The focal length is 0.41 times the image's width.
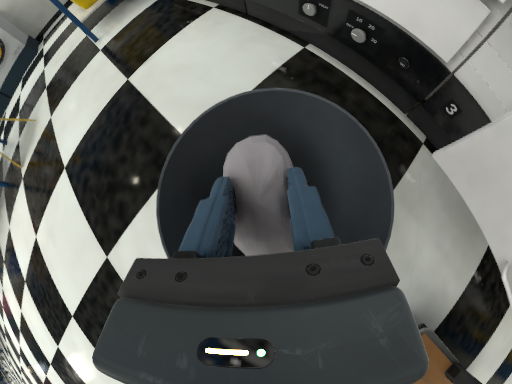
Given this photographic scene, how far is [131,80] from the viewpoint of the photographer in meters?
0.658

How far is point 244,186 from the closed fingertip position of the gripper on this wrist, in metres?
0.013

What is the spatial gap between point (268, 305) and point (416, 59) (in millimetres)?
541

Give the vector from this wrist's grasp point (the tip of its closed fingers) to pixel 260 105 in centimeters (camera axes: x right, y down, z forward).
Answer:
(0.2, -11.0, 10.0)

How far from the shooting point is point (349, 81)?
1.769 ft

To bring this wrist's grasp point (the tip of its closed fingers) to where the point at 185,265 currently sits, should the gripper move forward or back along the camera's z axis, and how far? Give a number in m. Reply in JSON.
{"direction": "back", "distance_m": 0.086}

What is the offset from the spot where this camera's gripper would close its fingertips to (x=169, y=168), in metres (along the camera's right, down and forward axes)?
(-0.108, -0.026, 0.082)

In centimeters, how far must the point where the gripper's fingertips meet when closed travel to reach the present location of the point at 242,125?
17.0

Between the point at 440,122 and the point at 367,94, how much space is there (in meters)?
0.242

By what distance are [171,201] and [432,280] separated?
724 millimetres

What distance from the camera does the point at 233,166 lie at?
5.99 inches

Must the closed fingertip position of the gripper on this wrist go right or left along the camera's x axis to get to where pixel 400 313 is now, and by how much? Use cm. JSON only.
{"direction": "right", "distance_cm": 3.3}

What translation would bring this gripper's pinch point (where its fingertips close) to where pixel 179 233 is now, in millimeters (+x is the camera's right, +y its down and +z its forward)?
(-104, 57, 102)

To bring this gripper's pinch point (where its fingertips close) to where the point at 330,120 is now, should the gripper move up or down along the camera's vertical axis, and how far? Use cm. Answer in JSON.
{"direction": "up", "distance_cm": 8.8}

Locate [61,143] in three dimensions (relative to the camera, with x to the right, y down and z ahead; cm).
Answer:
(-97.3, -24.3, 69.2)

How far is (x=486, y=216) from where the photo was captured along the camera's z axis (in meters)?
0.170

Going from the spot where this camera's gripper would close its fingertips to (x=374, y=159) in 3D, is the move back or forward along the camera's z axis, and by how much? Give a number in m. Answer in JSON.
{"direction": "forward", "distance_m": 0.058}

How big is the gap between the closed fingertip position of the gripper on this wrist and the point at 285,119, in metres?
0.172

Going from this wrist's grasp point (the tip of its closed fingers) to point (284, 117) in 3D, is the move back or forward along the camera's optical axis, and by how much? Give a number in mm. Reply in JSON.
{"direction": "forward", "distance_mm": 127}

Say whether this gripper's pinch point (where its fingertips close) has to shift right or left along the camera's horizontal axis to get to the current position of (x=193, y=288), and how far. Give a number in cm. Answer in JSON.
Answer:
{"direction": "left", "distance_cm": 2.3}
